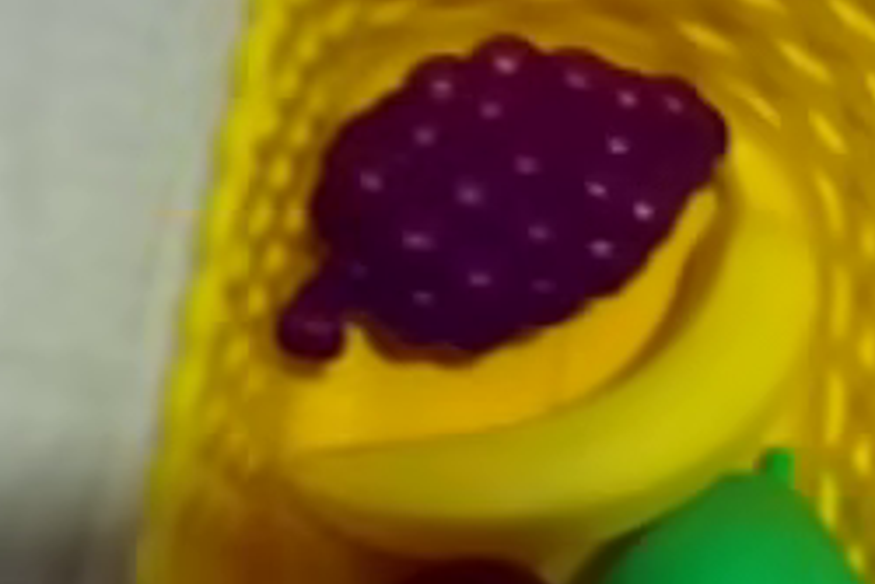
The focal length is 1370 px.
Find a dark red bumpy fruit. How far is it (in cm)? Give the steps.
Position in the image: (509, 180)
Opposite edges: (323, 172), (644, 261)
Span in the image = sqrt((644 - 323)^2 + (261 - 172)^2) = 333 px
Physical span ≈ 7.4 cm
Depth = focal length * physical span / span in the image = 1370 * 7.4 / 333 = 30.4 cm
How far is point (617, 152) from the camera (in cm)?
29.5
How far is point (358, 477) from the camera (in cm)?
28.6
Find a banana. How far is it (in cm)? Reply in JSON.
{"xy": [544, 484], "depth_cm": 28.8}
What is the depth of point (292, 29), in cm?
23.9
